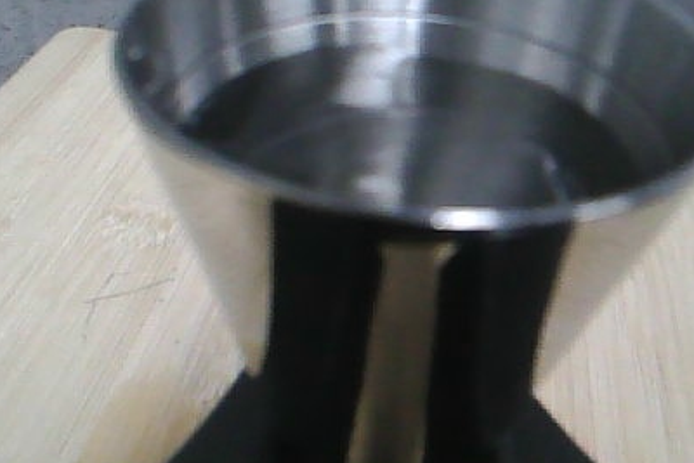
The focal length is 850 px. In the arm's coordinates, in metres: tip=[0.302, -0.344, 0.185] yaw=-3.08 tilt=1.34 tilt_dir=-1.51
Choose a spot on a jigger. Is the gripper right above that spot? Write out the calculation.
Jigger: pixel (422, 158)
Spot straight below the gripper: (376, 385)
Gap right in the picture: about 0.003 m
Gap up in the picture: about -0.008 m, after correcting for the viewing angle (in raw pixels, the point is above the landing spot)
Picture right, in the arm's axes = (cos(yaw), sin(yaw)) = (cos(-3.08), sin(-3.08)) = (-0.998, -0.062)
Picture up, in the arm's axes = (-sin(yaw), cos(yaw)) = (0.062, -0.998)
Move = gap right * picture right + gap up * picture up = 0.003 * (-0.998, -0.062) + (-0.008) * (0.062, -0.998) = (-0.003, 0.008) m
Target = tip + move = (0.302, -0.344) + (-0.003, 0.008) = (0.299, -0.336) m
Length of the move = sqrt((-0.003)^2 + 0.008^2) = 0.009 m
Lined up (within 0.02 m)? 0.009 < 0.02, so yes
